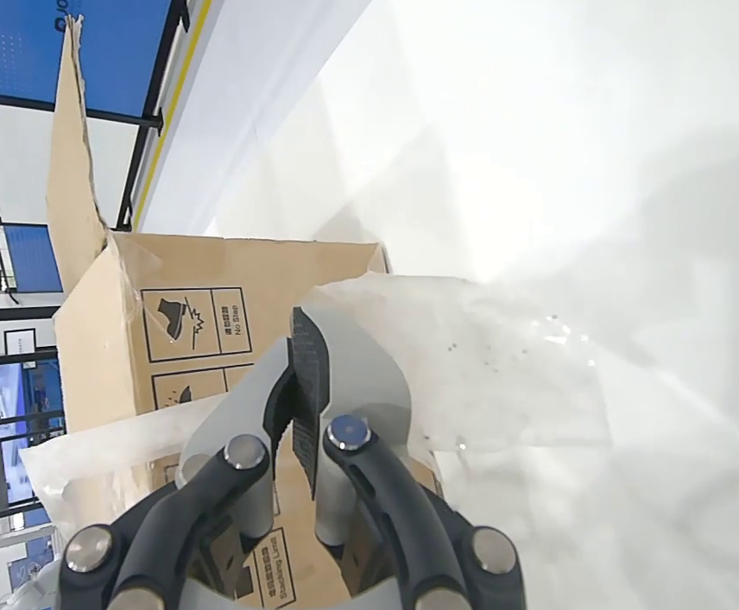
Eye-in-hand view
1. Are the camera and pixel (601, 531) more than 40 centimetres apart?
no
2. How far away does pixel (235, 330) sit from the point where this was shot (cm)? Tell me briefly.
Somewhere near 17.8 centimetres.
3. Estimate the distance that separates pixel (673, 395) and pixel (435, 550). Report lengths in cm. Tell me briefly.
roughly 13.2 centimetres
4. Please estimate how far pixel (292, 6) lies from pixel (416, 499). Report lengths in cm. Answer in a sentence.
My estimate is 140.6 centimetres.
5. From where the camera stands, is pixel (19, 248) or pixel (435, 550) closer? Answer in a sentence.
Pretty sure it's pixel (435, 550).
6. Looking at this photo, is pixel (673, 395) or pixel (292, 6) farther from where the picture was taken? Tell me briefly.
Pixel (292, 6), I'd say.
